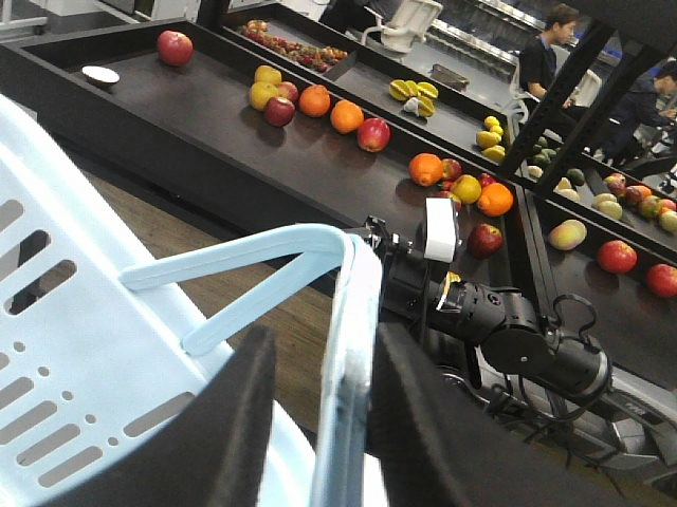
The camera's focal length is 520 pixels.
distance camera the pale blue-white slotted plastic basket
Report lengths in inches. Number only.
9.8

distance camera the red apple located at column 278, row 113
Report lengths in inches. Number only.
41.4

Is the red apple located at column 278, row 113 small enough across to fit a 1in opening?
No.

